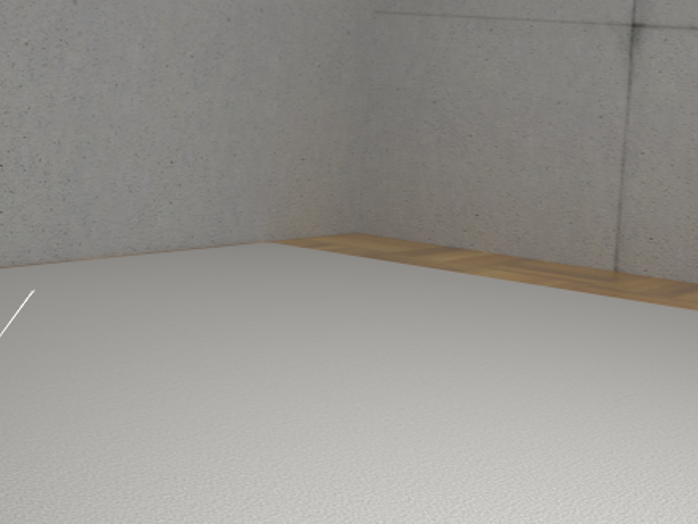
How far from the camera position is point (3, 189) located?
16.9 feet

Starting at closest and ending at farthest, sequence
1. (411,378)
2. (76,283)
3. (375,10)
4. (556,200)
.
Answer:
(411,378)
(76,283)
(556,200)
(375,10)

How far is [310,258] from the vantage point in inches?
235

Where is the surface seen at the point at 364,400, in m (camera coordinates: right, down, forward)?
(0.04, 0.33, 3.51)

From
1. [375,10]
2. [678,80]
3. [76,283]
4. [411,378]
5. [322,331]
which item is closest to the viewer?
[411,378]

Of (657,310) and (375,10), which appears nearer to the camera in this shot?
(657,310)

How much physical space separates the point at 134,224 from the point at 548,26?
2.06 metres

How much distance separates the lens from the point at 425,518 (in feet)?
8.68

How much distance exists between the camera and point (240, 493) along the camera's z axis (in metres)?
2.74

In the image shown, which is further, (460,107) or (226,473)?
(460,107)

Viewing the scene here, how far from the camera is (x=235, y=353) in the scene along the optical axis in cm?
398

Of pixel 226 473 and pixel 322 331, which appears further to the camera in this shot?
pixel 322 331

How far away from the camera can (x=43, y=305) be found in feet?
14.8

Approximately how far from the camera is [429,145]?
6.70 m

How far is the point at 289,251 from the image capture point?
6.12 meters

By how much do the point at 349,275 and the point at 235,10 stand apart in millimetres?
1314

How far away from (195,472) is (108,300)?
189cm

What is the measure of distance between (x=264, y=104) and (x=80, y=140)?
1084 millimetres

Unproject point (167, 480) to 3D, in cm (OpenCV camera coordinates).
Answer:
(-34, 40, 279)

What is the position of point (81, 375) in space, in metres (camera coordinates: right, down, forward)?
(-0.65, 0.27, 3.61)

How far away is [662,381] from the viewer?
3.94m

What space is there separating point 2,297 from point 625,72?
2889 millimetres

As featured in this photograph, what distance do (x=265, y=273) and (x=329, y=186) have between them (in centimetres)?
137
